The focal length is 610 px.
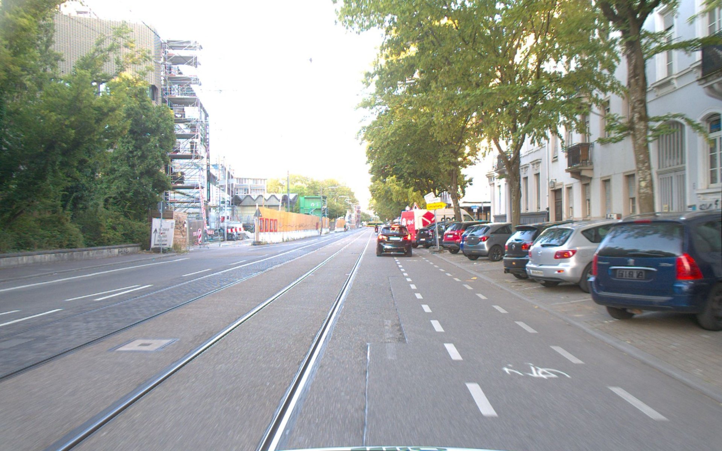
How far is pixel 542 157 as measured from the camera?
117ft

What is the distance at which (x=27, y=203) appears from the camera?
80.8 ft

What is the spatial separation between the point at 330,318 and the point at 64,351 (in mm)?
4054

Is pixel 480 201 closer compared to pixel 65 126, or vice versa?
pixel 65 126

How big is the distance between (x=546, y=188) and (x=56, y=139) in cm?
2512

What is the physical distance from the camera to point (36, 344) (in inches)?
314

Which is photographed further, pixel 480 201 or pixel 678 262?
pixel 480 201

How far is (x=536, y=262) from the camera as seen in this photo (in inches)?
534

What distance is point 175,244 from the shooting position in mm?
39570

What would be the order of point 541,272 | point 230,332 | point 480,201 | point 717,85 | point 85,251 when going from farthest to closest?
point 480,201
point 85,251
point 717,85
point 541,272
point 230,332

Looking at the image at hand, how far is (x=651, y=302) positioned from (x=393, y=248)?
72.1ft

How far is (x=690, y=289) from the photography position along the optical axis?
25.9 ft

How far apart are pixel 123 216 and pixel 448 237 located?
19.7 m

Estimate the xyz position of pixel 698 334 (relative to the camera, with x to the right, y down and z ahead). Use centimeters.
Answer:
(440, 142, 805)

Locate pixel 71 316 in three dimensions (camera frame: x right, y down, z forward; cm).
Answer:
(-519, 158, 1067)

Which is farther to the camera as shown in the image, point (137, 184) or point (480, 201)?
point (480, 201)

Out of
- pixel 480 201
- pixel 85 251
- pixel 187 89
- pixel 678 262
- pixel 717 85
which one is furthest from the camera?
pixel 480 201

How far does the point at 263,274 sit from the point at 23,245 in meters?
14.4

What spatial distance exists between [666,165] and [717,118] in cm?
349

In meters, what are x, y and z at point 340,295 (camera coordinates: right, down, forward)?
(-0.57, 1.55, 13.47)

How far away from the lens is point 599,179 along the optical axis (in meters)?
26.5

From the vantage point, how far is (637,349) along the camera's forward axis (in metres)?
7.42

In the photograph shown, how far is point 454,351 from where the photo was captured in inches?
293
